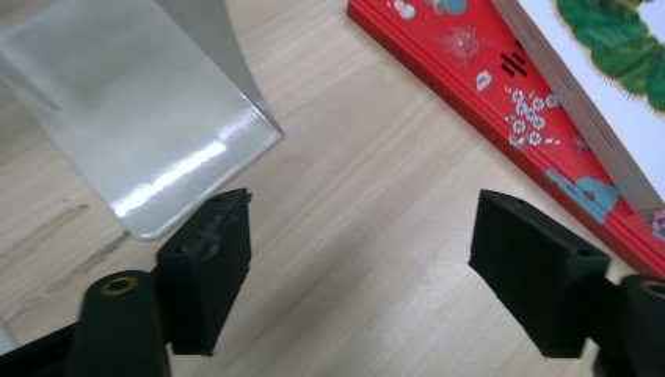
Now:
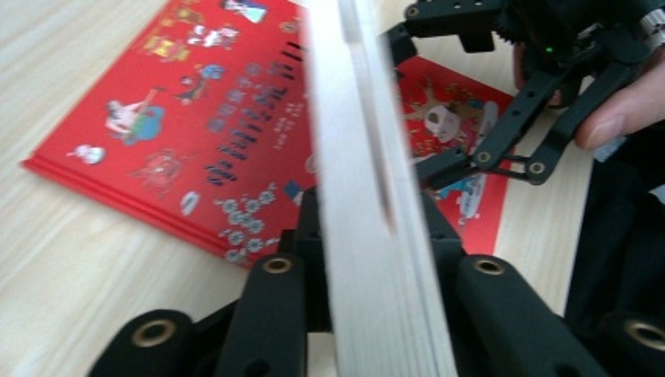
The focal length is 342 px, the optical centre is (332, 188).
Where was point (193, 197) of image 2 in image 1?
[487, 77]
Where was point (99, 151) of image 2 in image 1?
[412, 9]
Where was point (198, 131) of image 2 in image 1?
[498, 20]
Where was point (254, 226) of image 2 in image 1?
[537, 122]
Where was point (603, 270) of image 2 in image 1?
out of view
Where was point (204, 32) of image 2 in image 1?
out of view
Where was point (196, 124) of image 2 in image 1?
[498, 14]
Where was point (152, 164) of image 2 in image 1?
[456, 36]
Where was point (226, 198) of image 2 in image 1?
[516, 89]
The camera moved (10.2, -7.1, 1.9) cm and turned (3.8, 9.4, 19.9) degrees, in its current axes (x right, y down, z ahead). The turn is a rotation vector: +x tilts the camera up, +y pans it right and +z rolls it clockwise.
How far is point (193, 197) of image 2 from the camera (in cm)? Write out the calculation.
Match in image 1: (487, 77)
Lens distortion: small
With the camera's turn undone = (487, 77) rotated by (-3.8, -9.4, -19.9) degrees = (383, 72)
Disparity in x = 383 - 193 = 190 px
Pixels from centre = 383 - 332 = 51 px
Depth = (focal length · move right - pixels from centre · move ahead) / disparity = (342 · 10.2 - 51 · 1.9) / 190 = (3488.4 - 96.9) / 190 = 3391.5 / 190 = 17.9 cm
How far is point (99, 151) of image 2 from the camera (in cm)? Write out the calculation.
Match in image 1: (412, 9)
Lens distortion: small
With the camera's turn undone = (412, 9) rotated by (-3.8, -9.4, -19.9) degrees = (295, 32)
Disparity in x = 295 - 99 = 196 px
Pixels from centre = 295 - 332 = -37 px
Depth = (focal length · move right - pixels from centre · move ahead) / disparity = (342 · 10.2 - (-37) · 1.9) / 196 = (3488.4 - (-70.3)) / 196 = 3558.7 / 196 = 18.2 cm
